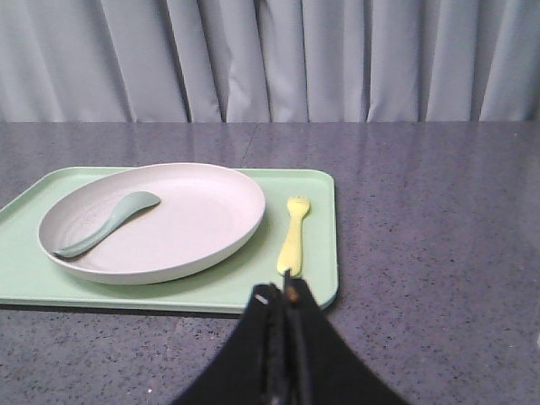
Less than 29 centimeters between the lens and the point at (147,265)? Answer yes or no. No
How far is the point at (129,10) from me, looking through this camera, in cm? 73.3 centimeters
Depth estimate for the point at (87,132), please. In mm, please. 773 millimeters
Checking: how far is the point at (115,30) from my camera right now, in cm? 75.1 centimeters
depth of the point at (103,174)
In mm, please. 603 millimeters
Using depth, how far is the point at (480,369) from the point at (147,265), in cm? 28.7 centimeters
